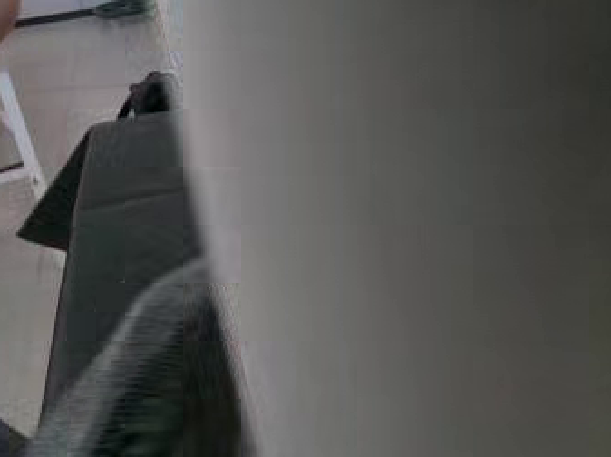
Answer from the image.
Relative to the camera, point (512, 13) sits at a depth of 0.04 m.
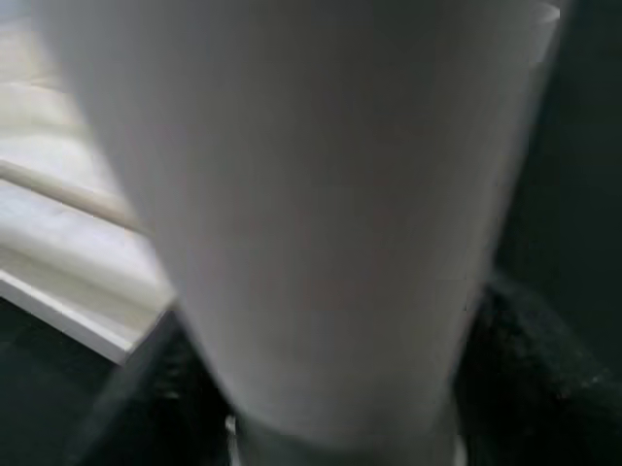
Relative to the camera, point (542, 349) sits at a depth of 0.06 m.
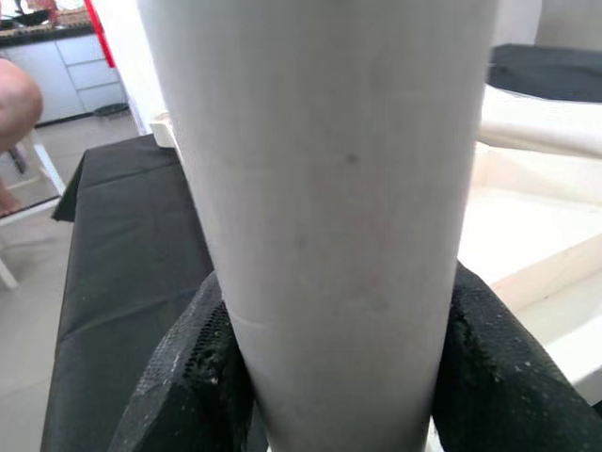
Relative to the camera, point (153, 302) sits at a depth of 0.30 m.
